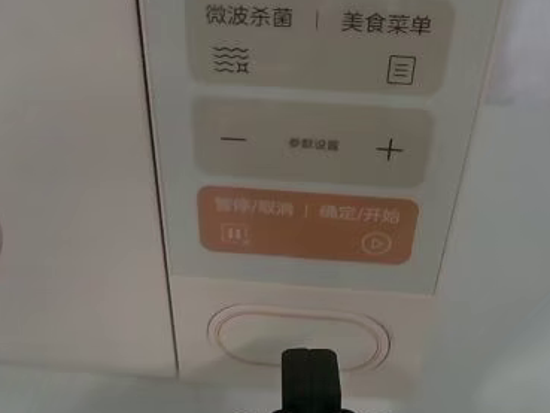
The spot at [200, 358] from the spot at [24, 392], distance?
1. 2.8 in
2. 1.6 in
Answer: 1. 2.8 in
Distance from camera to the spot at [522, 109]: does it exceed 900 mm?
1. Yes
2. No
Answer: 2. No
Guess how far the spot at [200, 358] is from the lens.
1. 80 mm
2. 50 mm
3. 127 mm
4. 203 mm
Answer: 4. 203 mm
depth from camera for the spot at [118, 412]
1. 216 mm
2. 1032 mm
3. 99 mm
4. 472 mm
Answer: 1. 216 mm
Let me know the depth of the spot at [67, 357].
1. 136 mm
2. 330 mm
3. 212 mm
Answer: 3. 212 mm
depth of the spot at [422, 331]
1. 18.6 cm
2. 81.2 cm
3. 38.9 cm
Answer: 1. 18.6 cm
